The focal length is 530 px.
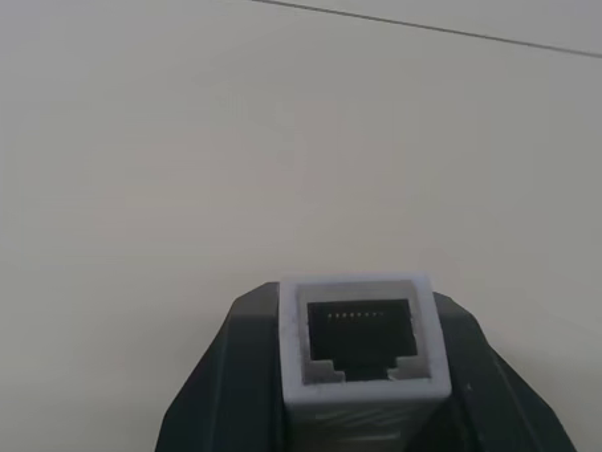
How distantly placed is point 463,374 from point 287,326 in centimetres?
2.3

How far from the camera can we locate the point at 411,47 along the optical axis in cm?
16.3

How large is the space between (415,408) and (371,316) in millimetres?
13

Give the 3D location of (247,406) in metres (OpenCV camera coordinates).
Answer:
(-0.006, 0.021, 0.060)

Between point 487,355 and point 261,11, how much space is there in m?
0.135

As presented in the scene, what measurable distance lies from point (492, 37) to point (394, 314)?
0.427 ft

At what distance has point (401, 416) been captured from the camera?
0.068 metres

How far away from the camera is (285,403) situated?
63 millimetres

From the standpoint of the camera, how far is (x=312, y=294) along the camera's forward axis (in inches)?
2.84

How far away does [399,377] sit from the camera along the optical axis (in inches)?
2.56

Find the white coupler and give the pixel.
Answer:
(365, 349)

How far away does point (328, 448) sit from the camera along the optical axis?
7.8 centimetres

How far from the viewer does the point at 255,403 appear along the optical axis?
6.0cm

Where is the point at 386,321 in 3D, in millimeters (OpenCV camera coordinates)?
(12, 13, 71)

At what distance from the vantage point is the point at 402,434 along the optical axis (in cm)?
7.4
